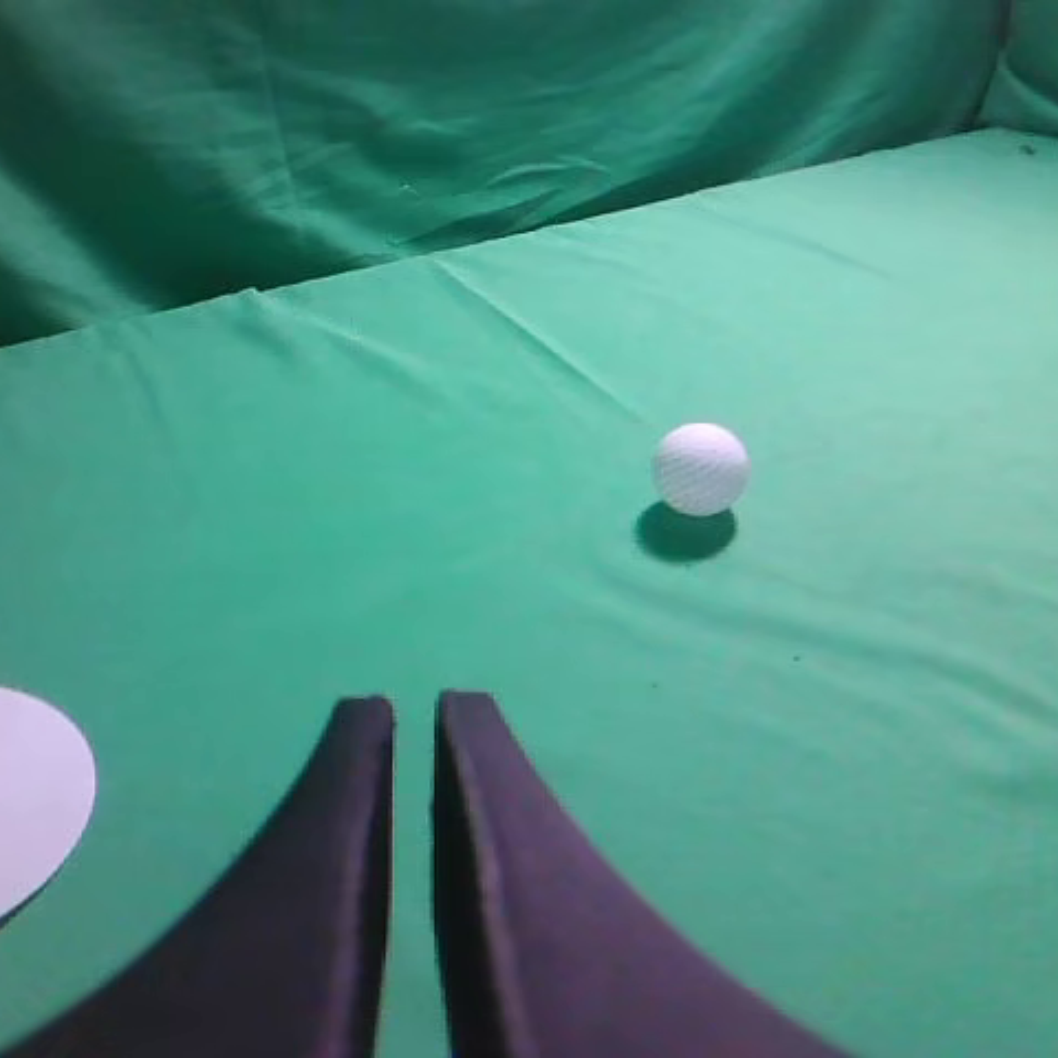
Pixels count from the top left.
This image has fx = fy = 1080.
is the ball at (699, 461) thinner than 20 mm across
no
